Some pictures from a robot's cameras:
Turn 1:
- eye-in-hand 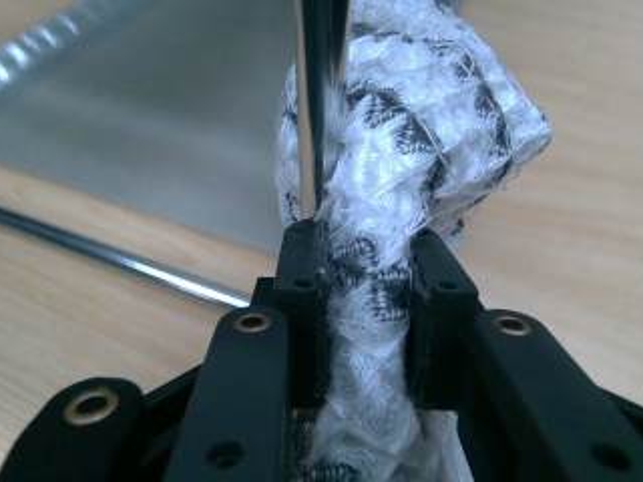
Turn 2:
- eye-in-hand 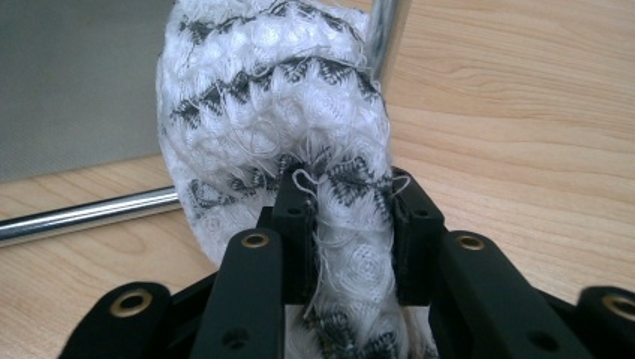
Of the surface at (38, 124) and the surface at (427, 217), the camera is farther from the surface at (38, 124).
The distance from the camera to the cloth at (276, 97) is 3.2 in.
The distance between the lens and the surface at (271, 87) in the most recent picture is 3.2 in.
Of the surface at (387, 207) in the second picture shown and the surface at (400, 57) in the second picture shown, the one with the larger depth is the surface at (400, 57) in the second picture shown.
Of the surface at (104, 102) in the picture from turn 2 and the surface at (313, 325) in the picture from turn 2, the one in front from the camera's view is the surface at (313, 325) in the picture from turn 2.
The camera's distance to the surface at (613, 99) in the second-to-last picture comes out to 10.9 in.
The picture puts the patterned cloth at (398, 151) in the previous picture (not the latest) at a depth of 3.7 in.
